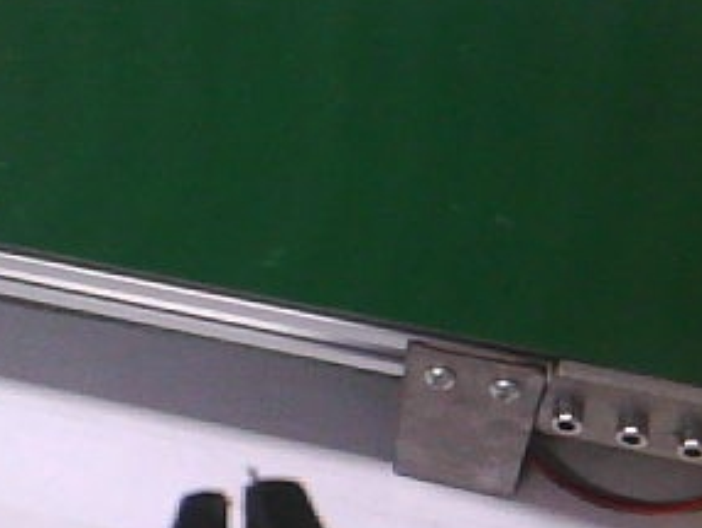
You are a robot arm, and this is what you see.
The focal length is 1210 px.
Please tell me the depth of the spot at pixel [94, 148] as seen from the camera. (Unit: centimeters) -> Close to 32 cm.
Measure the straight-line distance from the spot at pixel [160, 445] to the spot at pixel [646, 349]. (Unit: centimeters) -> Around 14 cm.
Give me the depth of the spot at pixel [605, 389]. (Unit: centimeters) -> The spot at pixel [605, 389] sits about 29 cm away.
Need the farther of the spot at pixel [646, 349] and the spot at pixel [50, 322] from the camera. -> The spot at pixel [50, 322] is further.
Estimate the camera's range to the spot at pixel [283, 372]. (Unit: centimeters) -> Approximately 36 cm.
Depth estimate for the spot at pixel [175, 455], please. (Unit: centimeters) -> The spot at pixel [175, 455] sits about 35 cm away.
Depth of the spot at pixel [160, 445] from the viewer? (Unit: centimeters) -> I'd estimate 35 cm.
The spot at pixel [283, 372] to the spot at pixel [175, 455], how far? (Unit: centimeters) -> My estimate is 4 cm.
